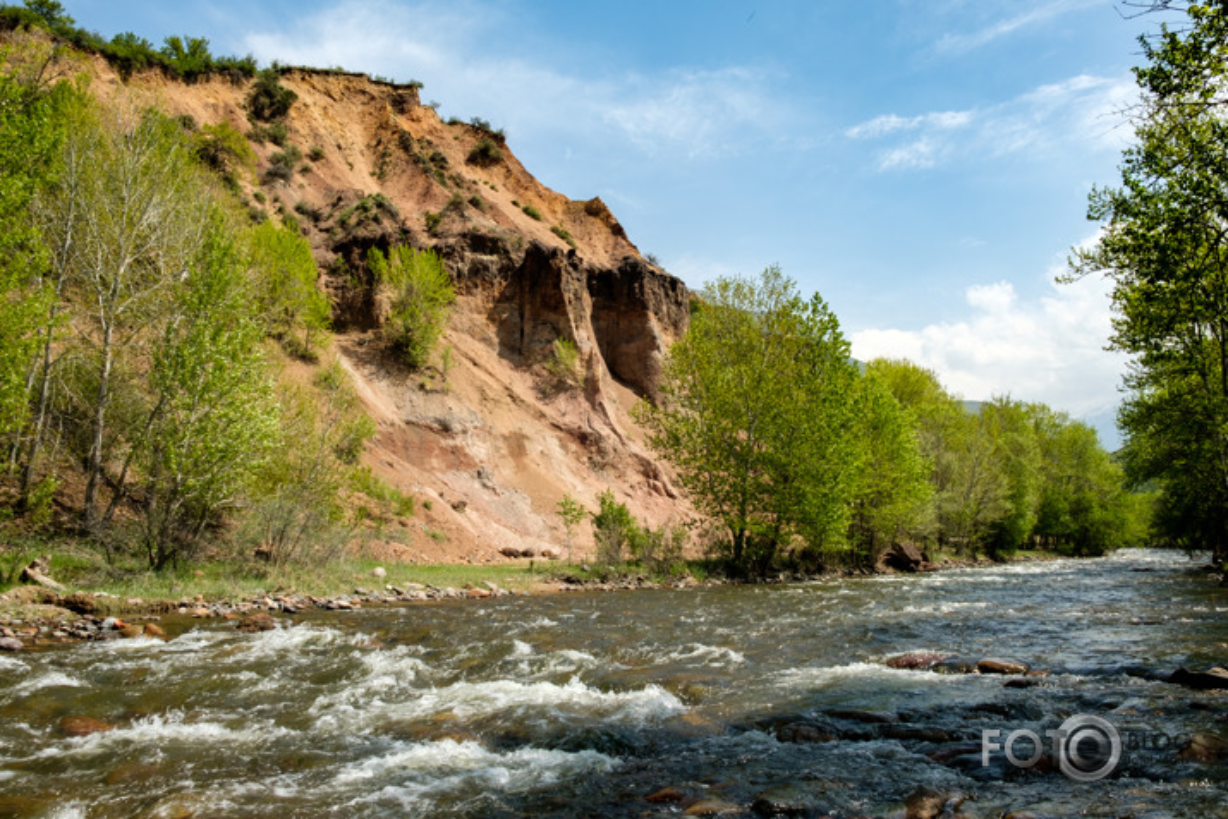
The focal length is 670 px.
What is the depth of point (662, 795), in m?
5.578
